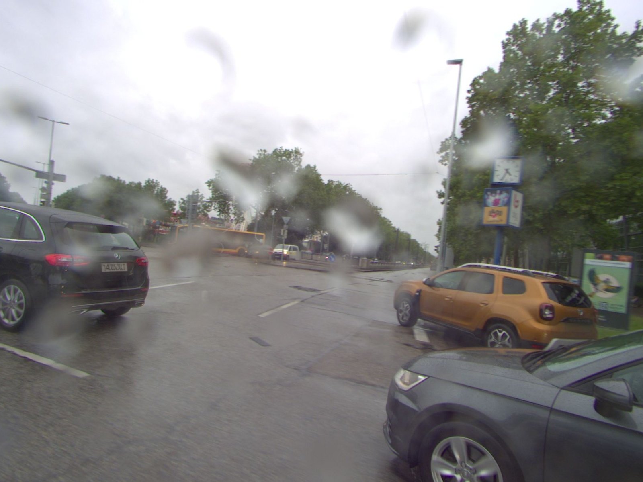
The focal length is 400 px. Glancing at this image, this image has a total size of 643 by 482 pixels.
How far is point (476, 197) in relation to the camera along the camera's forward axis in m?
23.7

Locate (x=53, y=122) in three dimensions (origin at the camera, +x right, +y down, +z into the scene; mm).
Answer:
(-24061, -10229, 34986)

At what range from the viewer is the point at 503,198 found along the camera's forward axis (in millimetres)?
14361

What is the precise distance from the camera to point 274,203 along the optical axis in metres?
73.7

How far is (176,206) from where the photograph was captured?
65046 millimetres

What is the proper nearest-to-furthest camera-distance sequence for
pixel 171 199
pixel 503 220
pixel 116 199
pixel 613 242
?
1. pixel 503 220
2. pixel 613 242
3. pixel 116 199
4. pixel 171 199

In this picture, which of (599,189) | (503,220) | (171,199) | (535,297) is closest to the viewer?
(535,297)

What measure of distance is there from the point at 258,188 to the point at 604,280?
58349 mm

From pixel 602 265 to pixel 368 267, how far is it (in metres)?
31.0

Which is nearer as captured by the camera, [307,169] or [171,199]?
[307,169]

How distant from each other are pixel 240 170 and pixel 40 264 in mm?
55102

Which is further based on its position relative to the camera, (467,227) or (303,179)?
(303,179)

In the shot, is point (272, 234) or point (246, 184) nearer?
point (246, 184)

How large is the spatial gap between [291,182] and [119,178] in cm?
2515

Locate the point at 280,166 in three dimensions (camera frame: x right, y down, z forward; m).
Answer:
(-6.49, -11.24, 62.78)

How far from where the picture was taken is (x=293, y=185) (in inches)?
2436

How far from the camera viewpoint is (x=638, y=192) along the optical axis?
1959cm

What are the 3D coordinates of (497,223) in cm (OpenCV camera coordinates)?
(626, -60, 1442)

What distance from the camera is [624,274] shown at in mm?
12589

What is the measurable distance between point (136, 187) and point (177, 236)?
16762 mm

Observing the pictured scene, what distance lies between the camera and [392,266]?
6335 centimetres

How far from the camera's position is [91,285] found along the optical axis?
476 cm

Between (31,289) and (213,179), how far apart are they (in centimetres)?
5615
